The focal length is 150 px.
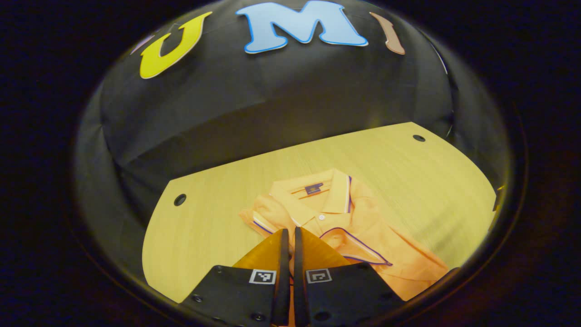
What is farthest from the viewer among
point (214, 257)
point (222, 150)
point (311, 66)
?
point (222, 150)

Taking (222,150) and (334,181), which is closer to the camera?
(334,181)

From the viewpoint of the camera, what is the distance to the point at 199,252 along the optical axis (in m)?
0.207

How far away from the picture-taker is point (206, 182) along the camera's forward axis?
399mm

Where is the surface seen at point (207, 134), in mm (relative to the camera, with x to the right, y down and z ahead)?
(-272, -117, 410)

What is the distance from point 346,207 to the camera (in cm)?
24.1

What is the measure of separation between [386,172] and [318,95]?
316mm

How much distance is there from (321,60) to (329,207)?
456 mm

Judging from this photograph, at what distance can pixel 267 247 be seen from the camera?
10.1cm

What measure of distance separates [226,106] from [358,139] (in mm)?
446

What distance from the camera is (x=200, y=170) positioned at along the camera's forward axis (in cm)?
47.4

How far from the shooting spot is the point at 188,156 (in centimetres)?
43.5

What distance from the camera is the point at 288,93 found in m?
0.376

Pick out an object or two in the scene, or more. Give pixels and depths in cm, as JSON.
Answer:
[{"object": "sleeve", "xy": [260, 220], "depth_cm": 16.0}, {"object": "orange shirt", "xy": [363, 227], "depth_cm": 18.9}, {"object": "wooden table", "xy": [204, 227], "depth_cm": 26.4}, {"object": "collar", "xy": [317, 195], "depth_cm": 28.8}]

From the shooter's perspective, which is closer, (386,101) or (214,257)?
(214,257)

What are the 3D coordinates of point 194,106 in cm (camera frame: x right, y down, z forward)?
(-30.5, -21.5, 34.8)

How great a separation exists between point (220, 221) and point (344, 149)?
403 mm

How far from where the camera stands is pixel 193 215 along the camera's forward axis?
0.972 feet
